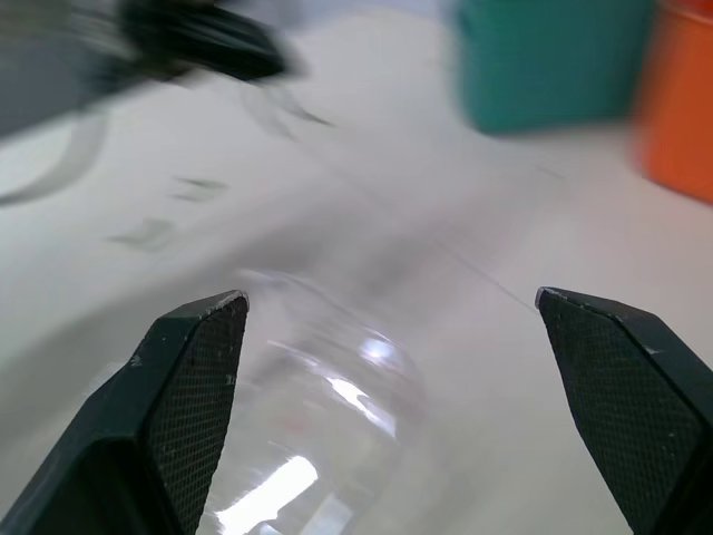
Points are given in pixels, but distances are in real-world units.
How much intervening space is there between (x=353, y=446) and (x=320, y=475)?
0.091 feet

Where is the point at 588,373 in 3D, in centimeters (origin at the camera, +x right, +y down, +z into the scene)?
(4.4, 2.0, 8.1)

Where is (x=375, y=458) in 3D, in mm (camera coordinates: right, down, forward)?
(12, 123, 278)

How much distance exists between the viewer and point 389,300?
14.35 inches

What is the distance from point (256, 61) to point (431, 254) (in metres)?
0.229

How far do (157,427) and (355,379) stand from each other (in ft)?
0.879

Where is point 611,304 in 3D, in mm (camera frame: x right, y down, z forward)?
(48, 7, 80)

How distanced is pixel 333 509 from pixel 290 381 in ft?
0.315

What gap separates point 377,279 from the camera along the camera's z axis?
1.255 ft

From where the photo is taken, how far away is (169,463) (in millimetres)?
61

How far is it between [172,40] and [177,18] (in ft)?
0.037

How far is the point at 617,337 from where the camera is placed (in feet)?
0.235

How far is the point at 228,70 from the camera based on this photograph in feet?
0.764

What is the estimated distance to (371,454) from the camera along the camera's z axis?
0.281m

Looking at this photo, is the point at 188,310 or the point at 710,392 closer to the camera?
the point at 710,392

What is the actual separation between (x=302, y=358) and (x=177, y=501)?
10.88 inches

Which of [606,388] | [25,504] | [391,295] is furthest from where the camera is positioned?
[391,295]

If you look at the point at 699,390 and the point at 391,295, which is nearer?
the point at 699,390

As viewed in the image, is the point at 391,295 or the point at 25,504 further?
the point at 391,295

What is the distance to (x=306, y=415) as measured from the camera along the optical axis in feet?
1.005

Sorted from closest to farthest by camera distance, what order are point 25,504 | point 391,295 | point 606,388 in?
point 25,504
point 606,388
point 391,295

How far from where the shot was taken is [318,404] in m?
0.311

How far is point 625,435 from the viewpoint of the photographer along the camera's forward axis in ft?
0.229
